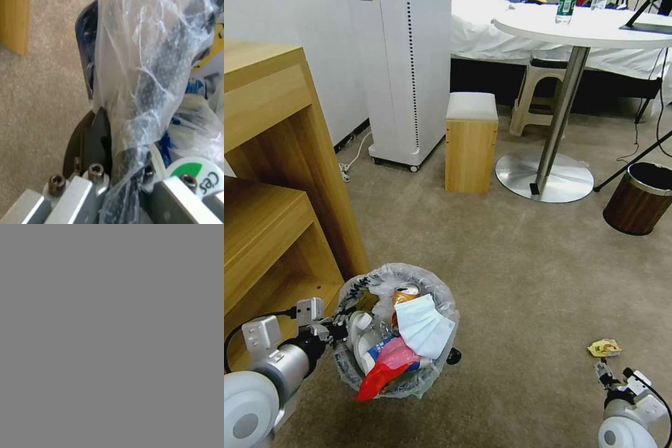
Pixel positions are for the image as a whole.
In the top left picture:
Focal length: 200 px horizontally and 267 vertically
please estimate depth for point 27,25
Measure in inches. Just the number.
18.5

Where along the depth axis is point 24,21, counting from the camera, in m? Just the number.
0.445

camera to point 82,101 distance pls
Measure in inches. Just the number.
21.4

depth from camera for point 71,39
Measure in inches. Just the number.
24.6

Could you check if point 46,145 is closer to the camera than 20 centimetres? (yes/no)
No

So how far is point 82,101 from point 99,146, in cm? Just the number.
43.3

